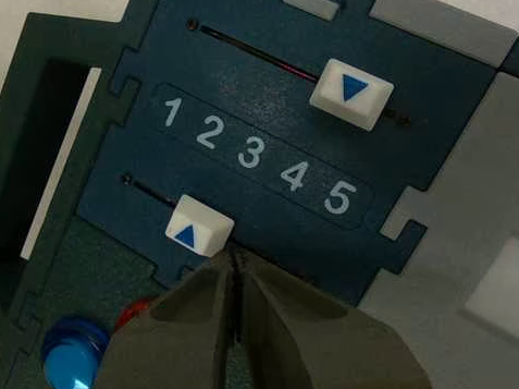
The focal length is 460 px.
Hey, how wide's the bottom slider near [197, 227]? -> 0.019 m.
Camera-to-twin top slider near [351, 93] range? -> 0.121 m.
